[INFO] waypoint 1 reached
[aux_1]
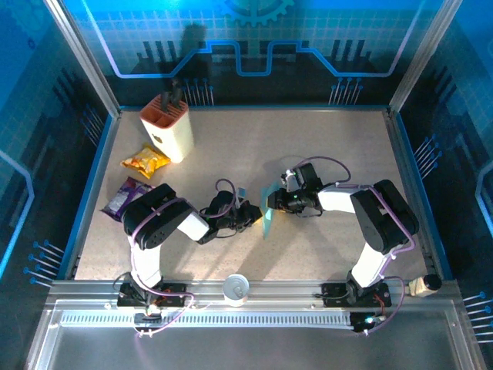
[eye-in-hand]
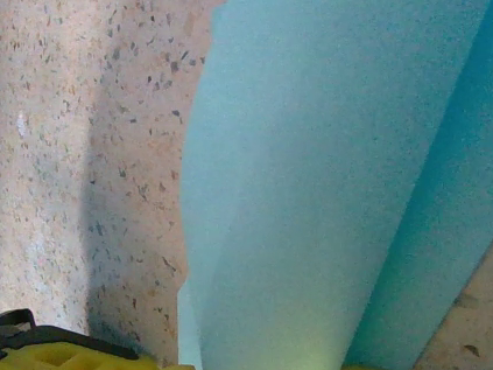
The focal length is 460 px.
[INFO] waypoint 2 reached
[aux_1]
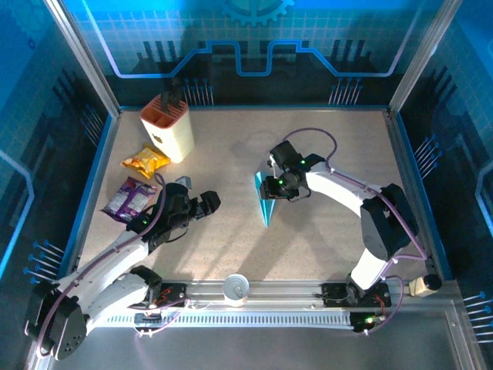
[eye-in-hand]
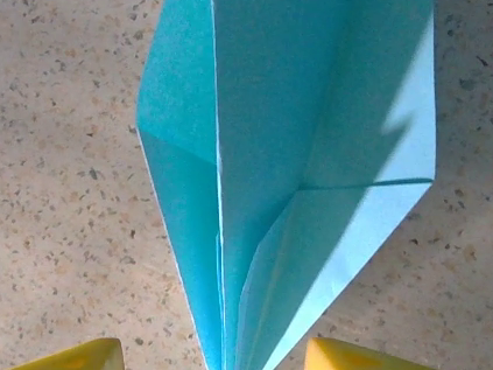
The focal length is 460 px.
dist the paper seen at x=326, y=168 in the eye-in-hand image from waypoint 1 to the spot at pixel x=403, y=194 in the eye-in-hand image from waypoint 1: 14 millimetres
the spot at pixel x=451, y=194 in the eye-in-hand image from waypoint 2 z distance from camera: 148 millimetres
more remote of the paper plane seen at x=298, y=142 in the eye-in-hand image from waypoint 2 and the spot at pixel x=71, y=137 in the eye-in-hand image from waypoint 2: the spot at pixel x=71, y=137 in the eye-in-hand image from waypoint 2
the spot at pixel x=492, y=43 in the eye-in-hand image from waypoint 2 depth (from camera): 138 millimetres
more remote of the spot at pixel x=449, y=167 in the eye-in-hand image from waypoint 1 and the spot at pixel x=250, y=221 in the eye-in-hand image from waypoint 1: the spot at pixel x=250, y=221 in the eye-in-hand image from waypoint 1
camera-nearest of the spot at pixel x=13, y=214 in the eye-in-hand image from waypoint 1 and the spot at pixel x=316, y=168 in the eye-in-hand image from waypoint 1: the spot at pixel x=316, y=168 in the eye-in-hand image from waypoint 1
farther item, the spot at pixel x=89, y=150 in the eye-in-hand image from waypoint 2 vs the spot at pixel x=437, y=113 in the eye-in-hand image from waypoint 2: the spot at pixel x=89, y=150 in the eye-in-hand image from waypoint 2
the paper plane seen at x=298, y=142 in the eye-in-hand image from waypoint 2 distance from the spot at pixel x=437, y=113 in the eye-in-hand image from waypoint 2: 44 millimetres
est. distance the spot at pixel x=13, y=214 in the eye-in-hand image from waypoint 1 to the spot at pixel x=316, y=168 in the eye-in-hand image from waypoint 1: 182 millimetres
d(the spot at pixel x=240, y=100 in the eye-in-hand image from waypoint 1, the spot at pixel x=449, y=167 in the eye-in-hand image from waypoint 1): 46 millimetres
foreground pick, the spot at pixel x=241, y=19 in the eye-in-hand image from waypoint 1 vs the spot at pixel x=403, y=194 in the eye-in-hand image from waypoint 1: the spot at pixel x=403, y=194 in the eye-in-hand image from waypoint 1
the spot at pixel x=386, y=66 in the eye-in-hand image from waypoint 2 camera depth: 138 millimetres
